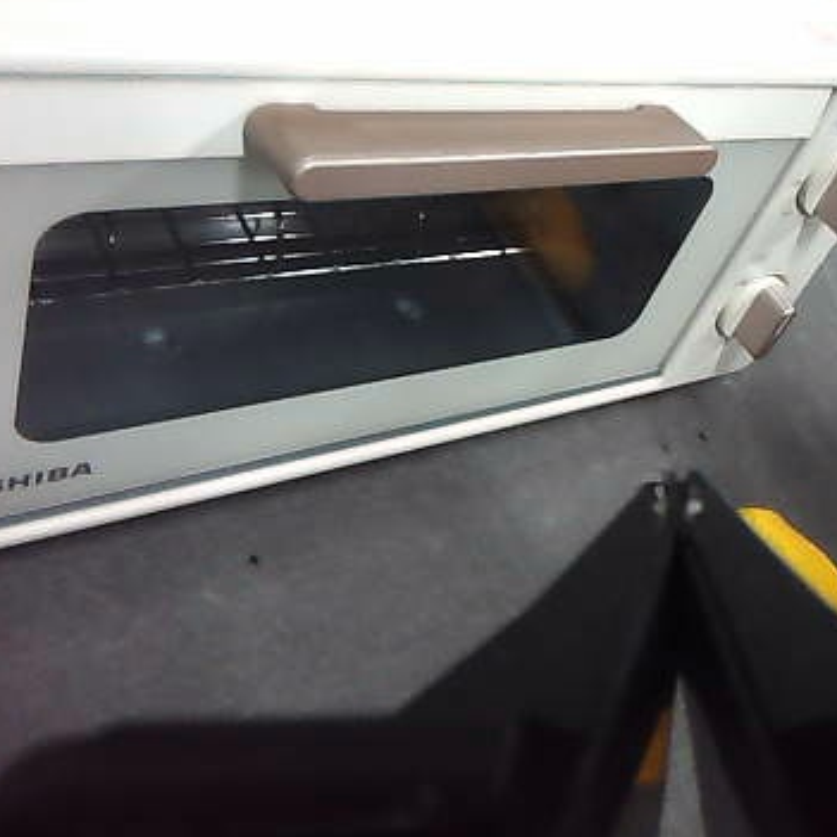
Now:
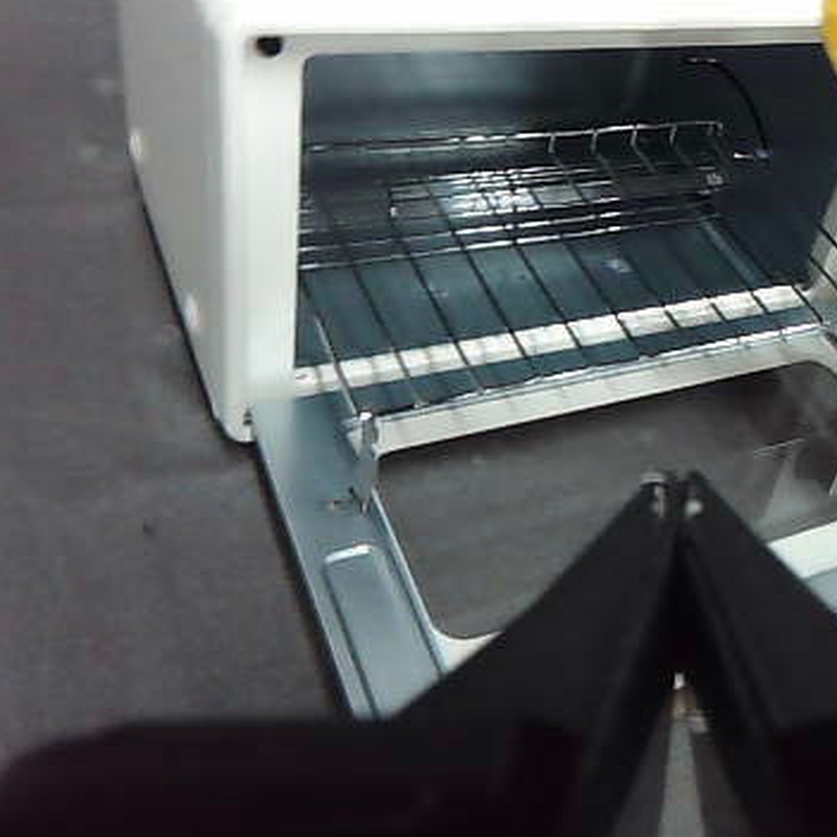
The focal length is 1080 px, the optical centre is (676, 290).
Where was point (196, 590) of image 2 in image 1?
out of view
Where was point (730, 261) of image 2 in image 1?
[540, 303]
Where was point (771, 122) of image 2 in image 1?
hidden
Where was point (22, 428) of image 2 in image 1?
out of view
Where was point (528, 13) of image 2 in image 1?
[317, 53]
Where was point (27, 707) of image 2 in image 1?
out of view
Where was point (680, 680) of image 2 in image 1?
on the gripper
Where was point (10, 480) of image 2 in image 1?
out of view
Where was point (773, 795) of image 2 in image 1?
on the gripper
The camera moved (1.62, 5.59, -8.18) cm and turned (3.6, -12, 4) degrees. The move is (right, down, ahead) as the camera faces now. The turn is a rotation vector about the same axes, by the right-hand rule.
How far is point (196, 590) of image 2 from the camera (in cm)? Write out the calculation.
Match in image 1: out of view, so can't triangulate
Depth ≈ 38.8 cm
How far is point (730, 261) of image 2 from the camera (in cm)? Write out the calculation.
Match in image 1: (540, 303)
Lens distortion: small
Corrected for the turn = (540, 303) rotated by (-3.6, 12, -4) degrees = (771, 373)
Shift in y = 373 - 261 = 112 px
Pixels from centre = 373 - 290 = 83 px
Depth = (focal length × move down - pixels from centre × move ahead) / shift = (1080 × 5.59 - 83 × (-8.18)) / 112 = (6037.2 - (-678.94)) / 112 = 6716.14 / 112 = 60.0 cm
